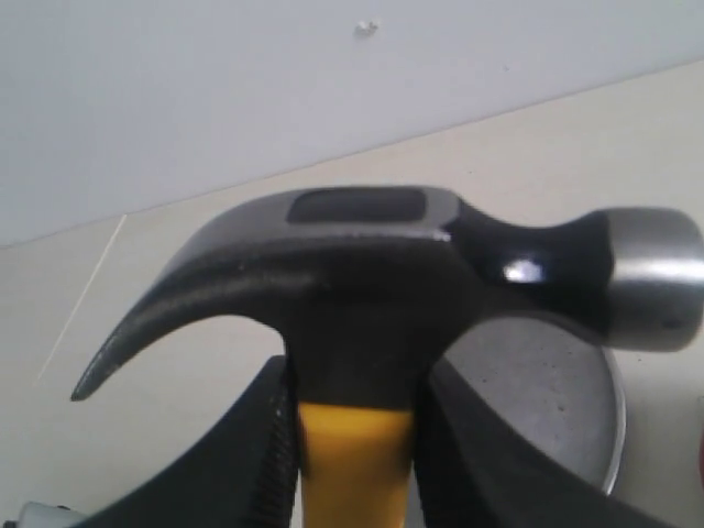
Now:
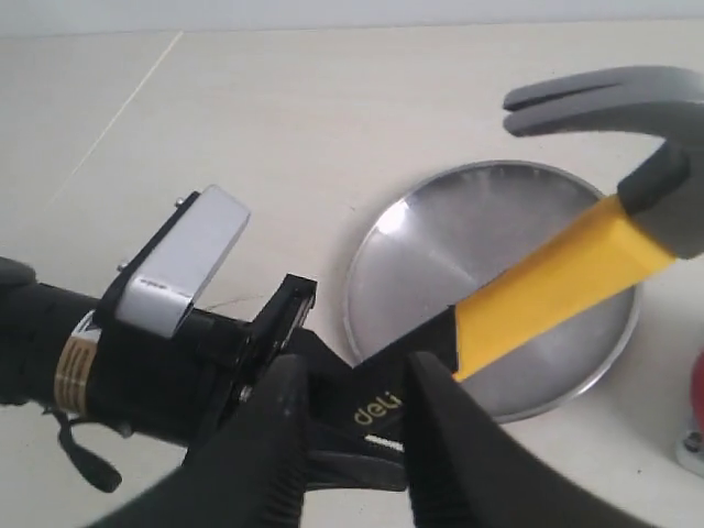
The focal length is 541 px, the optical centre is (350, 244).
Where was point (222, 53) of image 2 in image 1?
[168, 224]
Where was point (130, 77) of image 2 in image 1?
[85, 268]
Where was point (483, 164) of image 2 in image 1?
hidden
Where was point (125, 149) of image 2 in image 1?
[87, 341]
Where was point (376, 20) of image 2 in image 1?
[303, 161]
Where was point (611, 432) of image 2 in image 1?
out of view
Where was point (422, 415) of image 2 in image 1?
on the gripper
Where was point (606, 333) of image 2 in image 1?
[598, 436]
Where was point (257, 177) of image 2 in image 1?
[218, 340]
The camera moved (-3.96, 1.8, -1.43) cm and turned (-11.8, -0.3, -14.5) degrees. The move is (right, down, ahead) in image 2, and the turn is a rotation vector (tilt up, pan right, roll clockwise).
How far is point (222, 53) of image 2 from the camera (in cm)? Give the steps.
Same point in image 1: (168, 224)
Lens distortion: small
Corrected for the turn = (168, 224) rotated by (11.8, 0.3, 14.5) degrees = (190, 64)
Disparity in x = 190 - 222 = -32 px
Pixels from centre = 190 - 350 = -160 px
Depth = (focal length · move right - pixels from centre · move ahead) / disparity = (541 · (-3.96) - (-160) · (-1.43)) / (-32) = (-2142.36 - 228.8) / (-32) = -2371.16 / (-32) = 74.1 cm
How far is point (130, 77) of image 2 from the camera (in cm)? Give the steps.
Same point in image 1: (85, 268)
Lens distortion: small
Corrected for the turn = (85, 268) rotated by (11.8, 0.3, 14.5) degrees = (99, 88)
Disparity in x = 99 - 130 = -31 px
Pixels from centre = 99 - 350 = -251 px
Depth = (focal length · move right - pixels from centre · move ahead) / disparity = (541 · (-3.96) - (-251) · (-1.43)) / (-31) = (-2142.36 - 358.93) / (-31) = -2501.29 / (-31) = 80.7 cm
